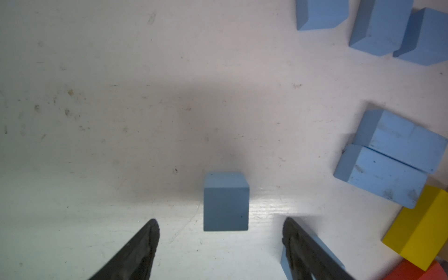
hand-cam up/down offset from the gripper axis to the yellow block at (406, 237) (m)	0.04 down
the yellow block at (406, 237) distance along gripper axis (m)	0.02
gripper translation to the blue building block at (226, 186) (m)	0.00 to the right, 0.01 up, 0.02 forward
the yellow block at (406, 237) left/right of gripper	right
